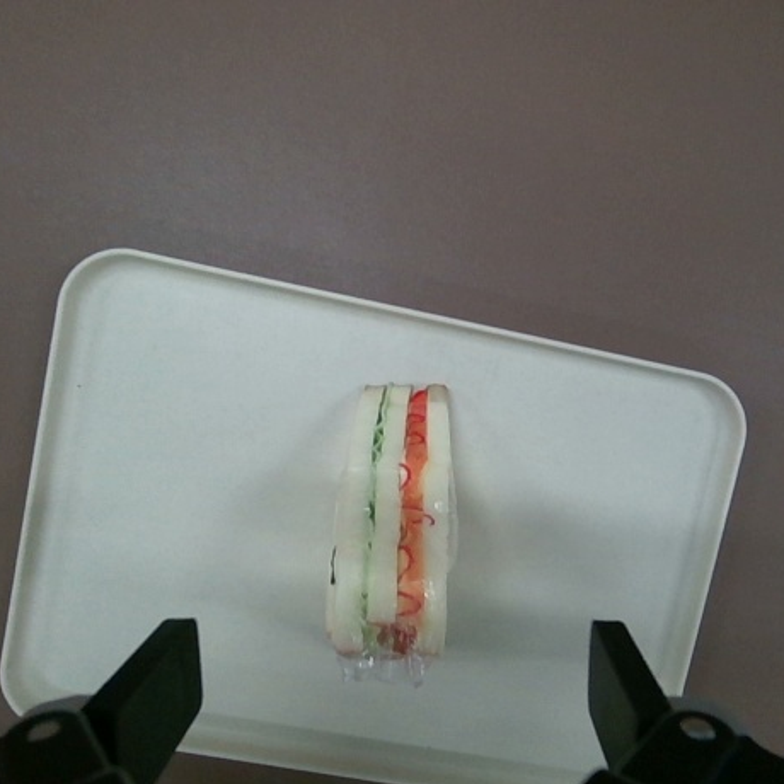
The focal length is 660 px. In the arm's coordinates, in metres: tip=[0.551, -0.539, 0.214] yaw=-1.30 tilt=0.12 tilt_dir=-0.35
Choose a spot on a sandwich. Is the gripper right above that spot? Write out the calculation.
Sandwich: at (396, 520)
Spot straight below the gripper: (399, 512)
Offset right in the picture ~ -0.002 m
Offset up in the picture ~ -0.004 m
Picture right, in the arm's axes = (cos(yaw), sin(yaw)) = (cos(-1.30), sin(-1.30)) = (0.267, -0.964)
Picture up, in the arm's axes = (-sin(yaw), cos(yaw)) = (0.964, 0.267)
Move = offset right * picture right + offset up * picture up = -0.002 * (0.267, -0.964) + (-0.004) * (0.964, 0.267) = (-0.004, 0.001) m
Goal = tip + move = (0.551, -0.539) + (-0.004, 0.001) = (0.547, -0.538) m
Distance to move = sqrt((-0.004)**2 + 0.001**2) = 0.004 m
Lined up (within 0.02 m)? 0.004 < 0.02, so yes
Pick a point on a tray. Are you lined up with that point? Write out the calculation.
Tray: at (580, 426)
Spot straight below the gripper: (399, 512)
Offset right in the picture ~ 0.103 m
Offset up in the picture ~ 0.033 m
Picture right, in the arm's axes = (cos(yaw), sin(yaw)) = (cos(-1.30), sin(-1.30)) = (0.267, -0.964)
Picture up, in the arm's axes = (-sin(yaw), cos(yaw)) = (0.964, 0.267)
Move = offset right * picture right + offset up * picture up = 0.103 * (0.267, -0.964) + 0.033 * (0.964, 0.267) = (0.059, -0.090) m
Goal = tip + move = (0.551, -0.539) + (0.059, -0.090) = (0.610, -0.629) m
Distance to move = sqrt(0.059**2 + (-0.090)**2) = 0.108 m
Lined up (within 0.02 m)? 0.108 >= 0.02, so no
